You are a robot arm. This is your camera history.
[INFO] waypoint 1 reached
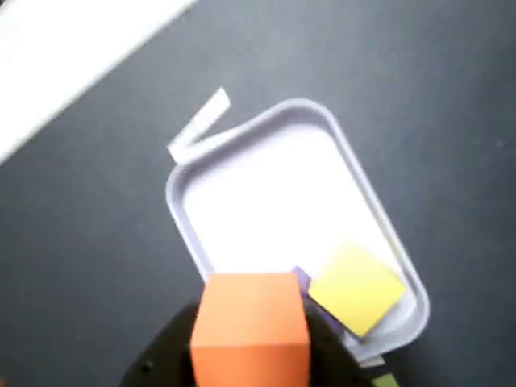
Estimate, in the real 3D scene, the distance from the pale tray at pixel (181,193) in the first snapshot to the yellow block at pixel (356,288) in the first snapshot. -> roughly 151 millimeters
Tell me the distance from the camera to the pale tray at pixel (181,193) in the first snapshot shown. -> roughly 235 millimeters
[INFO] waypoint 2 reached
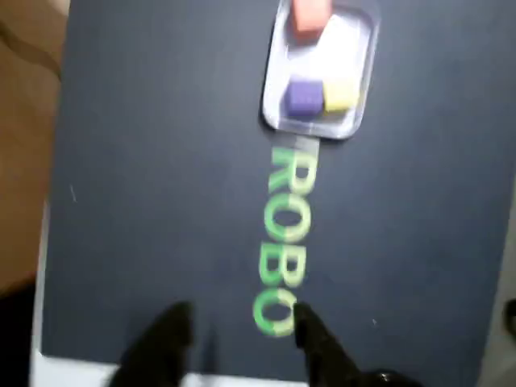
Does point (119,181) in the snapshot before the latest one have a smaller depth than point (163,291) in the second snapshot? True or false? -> true
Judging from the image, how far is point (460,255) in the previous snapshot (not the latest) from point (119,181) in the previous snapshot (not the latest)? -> roughly 275 millimeters
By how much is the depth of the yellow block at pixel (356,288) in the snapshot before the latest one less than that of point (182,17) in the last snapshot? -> 98 millimeters
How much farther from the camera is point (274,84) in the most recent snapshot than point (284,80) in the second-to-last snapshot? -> 64 millimeters
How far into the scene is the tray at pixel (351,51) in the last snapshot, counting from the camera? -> roughly 286 millimeters
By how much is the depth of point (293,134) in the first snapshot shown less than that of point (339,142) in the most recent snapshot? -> 74 millimeters
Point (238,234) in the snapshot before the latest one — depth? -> roughly 227 millimeters
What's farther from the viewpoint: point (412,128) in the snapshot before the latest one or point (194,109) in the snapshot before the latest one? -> point (194,109) in the snapshot before the latest one
